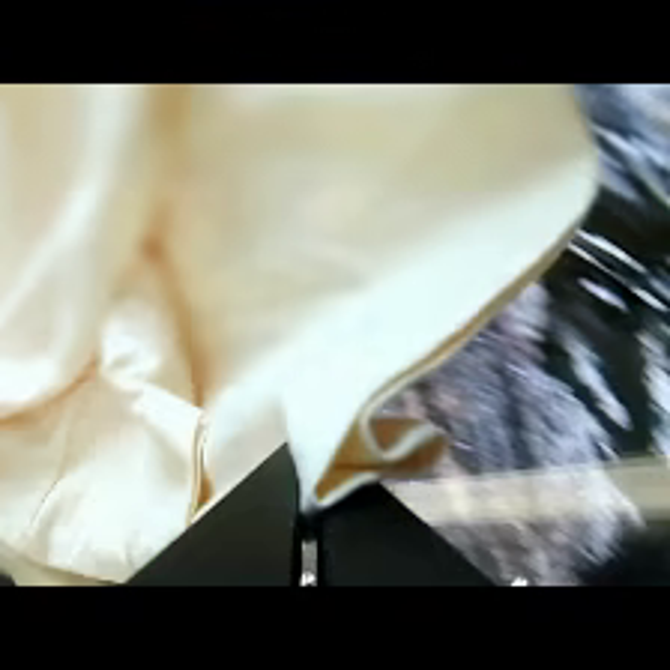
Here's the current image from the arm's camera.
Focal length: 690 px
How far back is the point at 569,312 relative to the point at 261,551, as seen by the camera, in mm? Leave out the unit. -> 86
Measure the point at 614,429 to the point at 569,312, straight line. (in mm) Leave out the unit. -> 35
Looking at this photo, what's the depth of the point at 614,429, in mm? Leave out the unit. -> 194
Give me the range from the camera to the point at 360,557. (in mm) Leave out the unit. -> 105
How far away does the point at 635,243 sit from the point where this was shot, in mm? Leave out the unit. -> 177
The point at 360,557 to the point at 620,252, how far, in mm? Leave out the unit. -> 122
